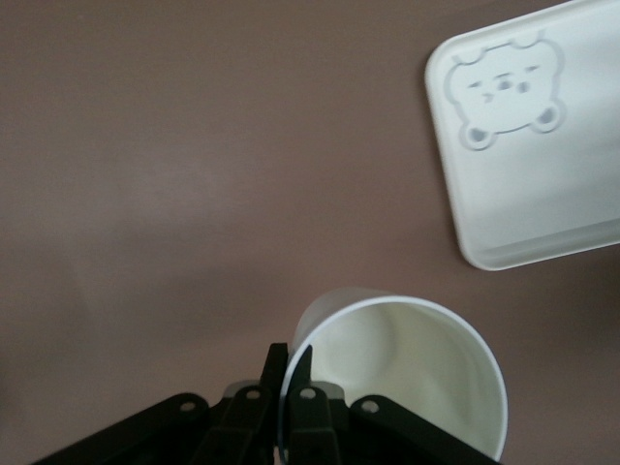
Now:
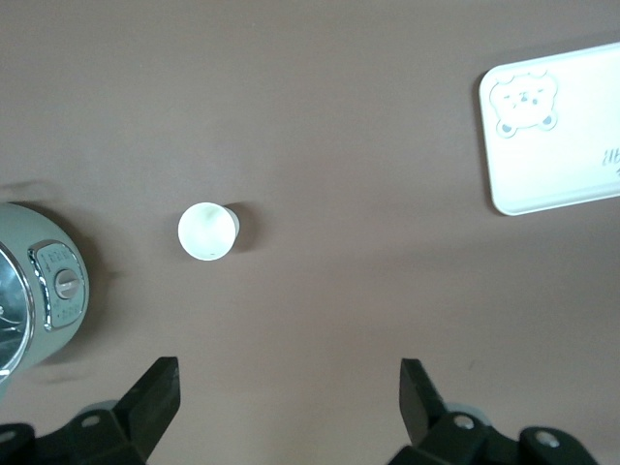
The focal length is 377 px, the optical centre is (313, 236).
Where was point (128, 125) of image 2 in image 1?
out of view
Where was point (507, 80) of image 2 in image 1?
[473, 58]
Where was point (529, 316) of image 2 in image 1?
[533, 413]
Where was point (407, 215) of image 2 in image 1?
[332, 276]
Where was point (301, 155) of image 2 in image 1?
[172, 200]
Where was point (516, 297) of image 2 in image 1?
[511, 387]
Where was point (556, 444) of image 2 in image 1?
on the gripper
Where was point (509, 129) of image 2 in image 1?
[482, 135]
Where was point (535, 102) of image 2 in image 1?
[524, 88]
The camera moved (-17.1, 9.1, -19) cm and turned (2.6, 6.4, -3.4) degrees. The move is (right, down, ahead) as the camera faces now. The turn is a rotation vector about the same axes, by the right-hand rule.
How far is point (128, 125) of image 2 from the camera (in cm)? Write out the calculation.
Match in image 1: out of view, so can't triangulate
Depth ≈ 55.5 cm
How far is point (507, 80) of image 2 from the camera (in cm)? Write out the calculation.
Match in image 1: (473, 58)
Lens distortion: small
Corrected for the turn = (473, 58) rotated by (-2.6, -6.4, 3.4) degrees = (432, 93)
Shift in x = 432 - 507 = -75 px
Pixels from centre = 432 - 313 = 119 px
Depth = (focal length * move right - pixels from centre * move ahead) / shift = (377 * (-17.1) - 119 * (-19)) / (-75) = (-6446.7 - (-2261)) / (-75) = -4185.7 / (-75) = 55.8 cm
